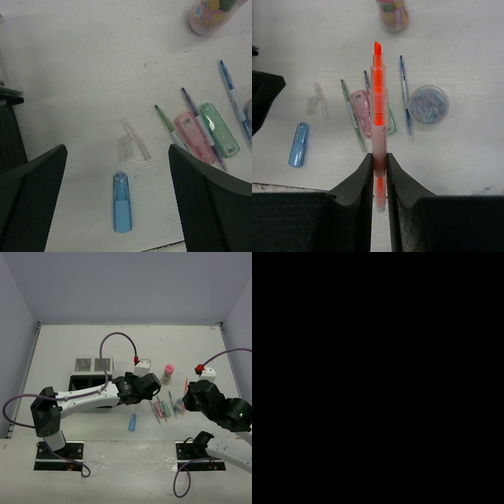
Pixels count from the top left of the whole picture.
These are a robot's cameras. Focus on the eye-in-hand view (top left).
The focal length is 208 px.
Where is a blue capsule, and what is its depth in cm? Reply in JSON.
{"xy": [122, 210], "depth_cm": 29.2}
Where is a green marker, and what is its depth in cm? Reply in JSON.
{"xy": [166, 122], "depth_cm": 29.9}
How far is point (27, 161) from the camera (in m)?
0.296
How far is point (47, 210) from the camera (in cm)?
11.7
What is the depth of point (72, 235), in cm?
30.4
